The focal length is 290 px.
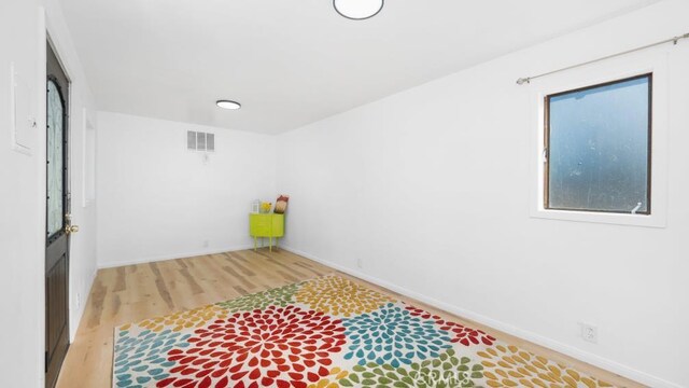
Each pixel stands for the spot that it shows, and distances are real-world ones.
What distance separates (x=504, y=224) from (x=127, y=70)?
12.8 ft

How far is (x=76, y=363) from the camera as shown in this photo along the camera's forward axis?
2082 mm

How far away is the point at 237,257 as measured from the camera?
5184 mm

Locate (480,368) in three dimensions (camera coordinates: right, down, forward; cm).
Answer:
(96, 123, 204)

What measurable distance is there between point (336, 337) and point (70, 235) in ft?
7.68

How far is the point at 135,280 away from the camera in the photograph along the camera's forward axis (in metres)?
3.87

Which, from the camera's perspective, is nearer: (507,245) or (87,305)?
(507,245)

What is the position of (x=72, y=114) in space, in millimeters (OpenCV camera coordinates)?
(-2285, -665, 2428)

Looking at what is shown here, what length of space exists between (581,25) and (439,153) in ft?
4.71

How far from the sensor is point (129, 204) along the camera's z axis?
15.1 feet

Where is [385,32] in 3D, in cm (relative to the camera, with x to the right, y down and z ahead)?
(31, -122, 219)

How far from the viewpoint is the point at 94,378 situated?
1.93 m

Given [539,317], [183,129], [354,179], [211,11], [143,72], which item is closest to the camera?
[211,11]

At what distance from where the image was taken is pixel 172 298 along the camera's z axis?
10.8ft

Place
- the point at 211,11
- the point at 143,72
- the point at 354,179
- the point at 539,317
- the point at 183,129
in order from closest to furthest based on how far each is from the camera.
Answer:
the point at 211,11 → the point at 539,317 → the point at 143,72 → the point at 354,179 → the point at 183,129

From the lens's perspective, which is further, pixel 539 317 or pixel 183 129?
pixel 183 129

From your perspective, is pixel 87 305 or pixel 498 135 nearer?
pixel 498 135

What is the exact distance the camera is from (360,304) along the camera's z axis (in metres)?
3.11

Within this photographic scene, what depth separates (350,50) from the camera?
2457 mm

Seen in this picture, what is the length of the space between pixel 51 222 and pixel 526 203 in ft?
11.4

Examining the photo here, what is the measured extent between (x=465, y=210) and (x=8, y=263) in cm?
300

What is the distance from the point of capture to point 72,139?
2.43 metres

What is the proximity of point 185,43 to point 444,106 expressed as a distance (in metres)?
2.44
